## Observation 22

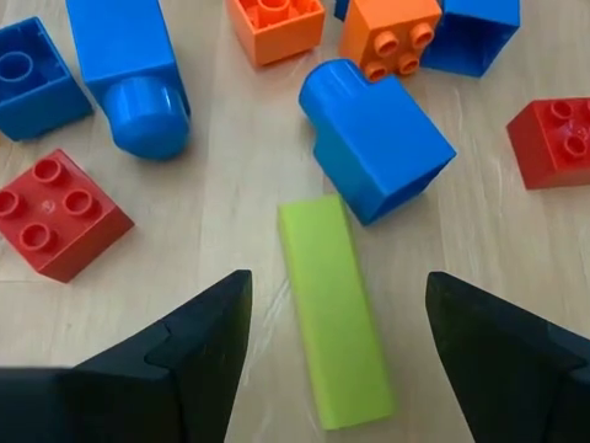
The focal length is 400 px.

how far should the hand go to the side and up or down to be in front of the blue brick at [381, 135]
1.6 centimetres to the right and 3.8 centimetres up in the tool frame.
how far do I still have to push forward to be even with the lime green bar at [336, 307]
Close to 1.8 centimetres.
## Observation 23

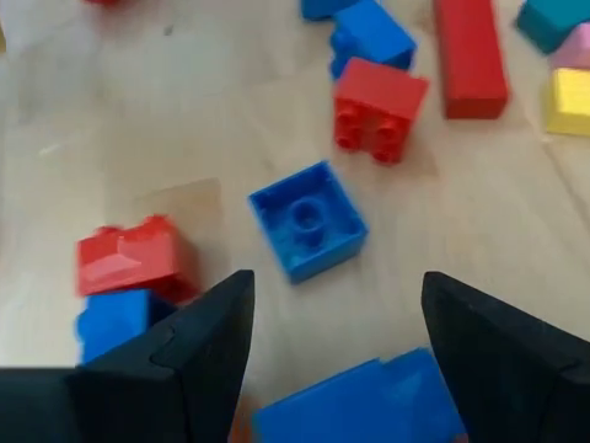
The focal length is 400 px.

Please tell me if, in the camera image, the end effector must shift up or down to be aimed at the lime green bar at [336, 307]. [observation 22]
Down from the camera's view.
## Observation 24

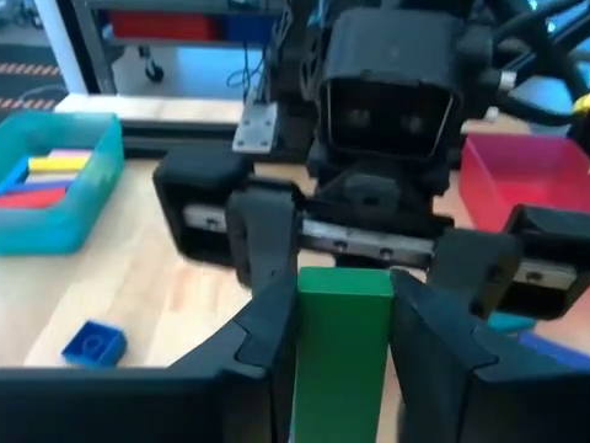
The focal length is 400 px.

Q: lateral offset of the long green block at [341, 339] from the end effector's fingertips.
Around 0.1 centimetres to the left.
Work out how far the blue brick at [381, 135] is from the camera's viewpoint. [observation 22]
Somewhere near 13.6 centimetres.
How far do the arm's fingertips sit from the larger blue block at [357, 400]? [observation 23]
approx 2.9 centimetres
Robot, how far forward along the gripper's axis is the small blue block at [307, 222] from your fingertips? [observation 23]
Around 3.9 centimetres forward.
